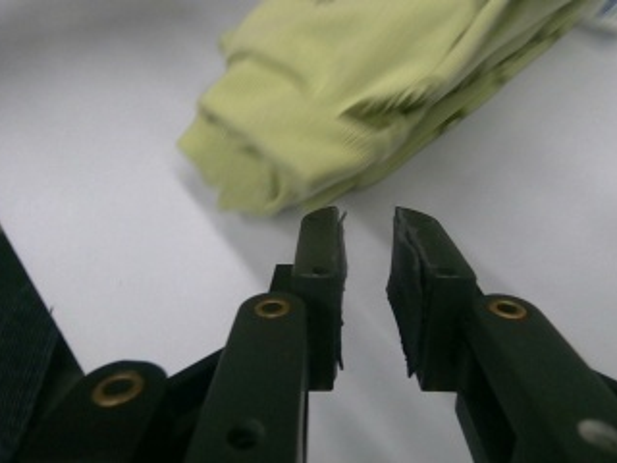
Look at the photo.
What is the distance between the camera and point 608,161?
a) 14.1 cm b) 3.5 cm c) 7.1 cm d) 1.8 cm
a
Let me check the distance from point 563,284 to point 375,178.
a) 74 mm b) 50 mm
a
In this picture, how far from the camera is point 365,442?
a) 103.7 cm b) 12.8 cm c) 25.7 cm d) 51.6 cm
b
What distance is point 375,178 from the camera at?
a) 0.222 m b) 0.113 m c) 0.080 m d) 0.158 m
d
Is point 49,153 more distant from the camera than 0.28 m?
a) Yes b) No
b
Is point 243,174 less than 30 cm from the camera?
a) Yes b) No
a
